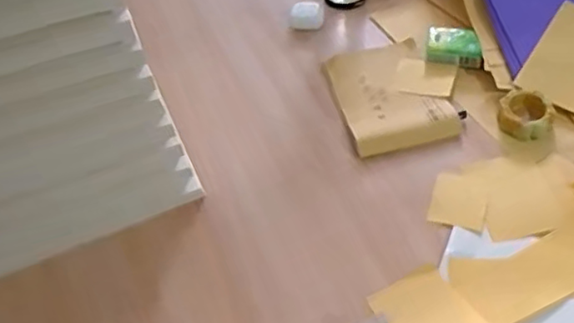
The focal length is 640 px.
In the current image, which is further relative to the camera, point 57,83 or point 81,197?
point 81,197

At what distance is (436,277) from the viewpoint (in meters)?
0.63

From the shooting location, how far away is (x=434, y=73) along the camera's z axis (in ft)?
2.71

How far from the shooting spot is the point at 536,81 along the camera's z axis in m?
0.79

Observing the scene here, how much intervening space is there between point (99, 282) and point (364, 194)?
28.7 cm

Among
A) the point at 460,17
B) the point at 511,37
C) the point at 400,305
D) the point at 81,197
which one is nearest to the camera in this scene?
the point at 400,305

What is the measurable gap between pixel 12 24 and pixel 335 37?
49.9cm

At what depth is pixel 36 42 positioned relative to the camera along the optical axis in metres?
0.56

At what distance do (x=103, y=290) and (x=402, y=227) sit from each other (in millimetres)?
308

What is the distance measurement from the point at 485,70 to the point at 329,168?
10.03 inches

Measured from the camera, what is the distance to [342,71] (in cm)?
84.0

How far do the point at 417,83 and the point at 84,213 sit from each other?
42.4 cm

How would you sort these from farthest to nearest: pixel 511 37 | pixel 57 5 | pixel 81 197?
pixel 511 37
pixel 81 197
pixel 57 5

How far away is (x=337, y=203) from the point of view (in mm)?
720

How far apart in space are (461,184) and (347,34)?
33.9cm

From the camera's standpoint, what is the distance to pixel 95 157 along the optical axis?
0.65 meters

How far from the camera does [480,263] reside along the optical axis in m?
0.64

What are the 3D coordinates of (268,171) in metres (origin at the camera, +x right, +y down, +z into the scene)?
(-0.018, 0.011, 0.766)

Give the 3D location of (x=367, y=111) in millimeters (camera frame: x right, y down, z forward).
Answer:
(104, -64, 801)

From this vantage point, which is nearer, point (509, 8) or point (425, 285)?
point (425, 285)

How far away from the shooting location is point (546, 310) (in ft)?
1.96

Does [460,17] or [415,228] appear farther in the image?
[460,17]

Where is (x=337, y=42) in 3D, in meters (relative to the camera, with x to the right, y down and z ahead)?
(0.078, -0.176, 0.938)
